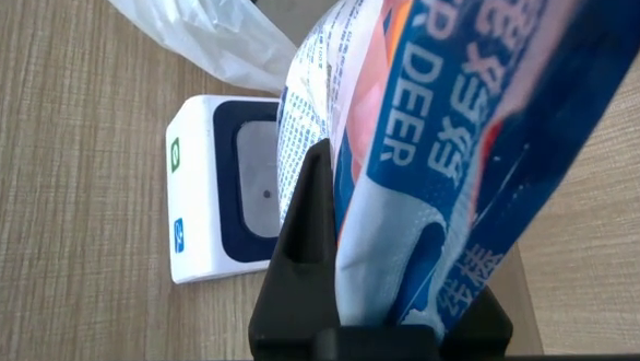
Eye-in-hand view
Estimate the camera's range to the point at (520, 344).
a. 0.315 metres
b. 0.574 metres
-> a
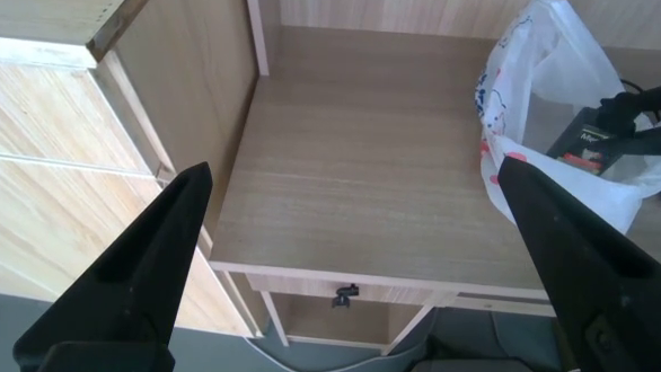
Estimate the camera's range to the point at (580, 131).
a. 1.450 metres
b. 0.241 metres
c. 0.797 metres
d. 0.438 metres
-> d
